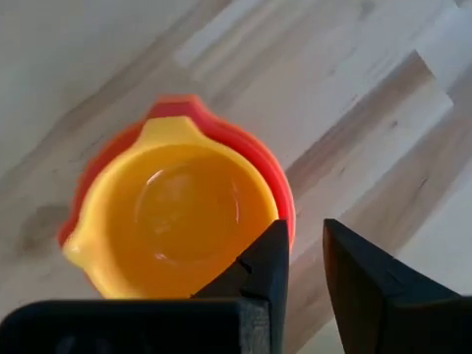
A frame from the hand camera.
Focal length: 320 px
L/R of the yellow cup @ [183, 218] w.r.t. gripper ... Left
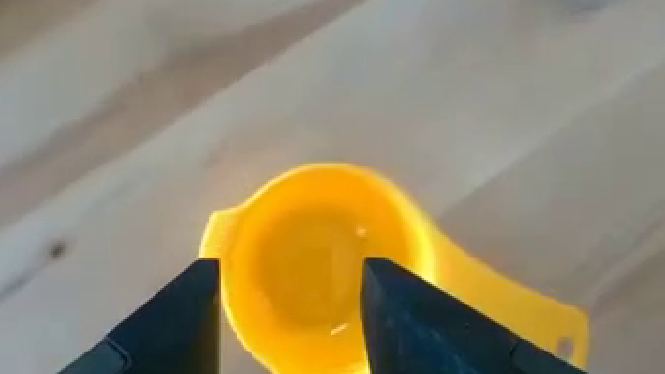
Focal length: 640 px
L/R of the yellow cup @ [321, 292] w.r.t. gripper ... Right
